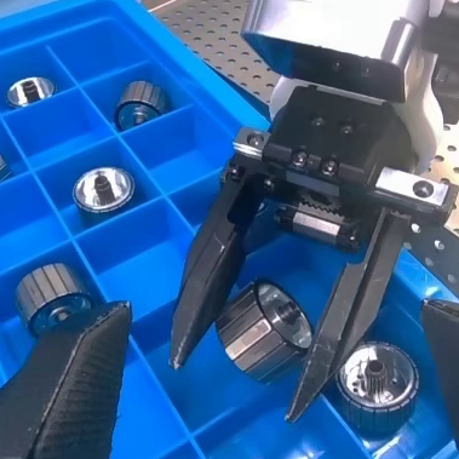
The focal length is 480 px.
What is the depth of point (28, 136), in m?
0.30
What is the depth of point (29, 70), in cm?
32.4
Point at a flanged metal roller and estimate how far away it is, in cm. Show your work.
Location: (264, 328)
Endpoints: (235, 298), (293, 363)
Apparent size = sqrt((293 - 235)^2 + (363 - 298)^2) = 87 px
Real size ≈ 3.4 cm
Distance = focal length * real size / apparent size = 480 * 3.4 / 87 = 18.8 cm
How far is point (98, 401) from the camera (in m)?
0.08
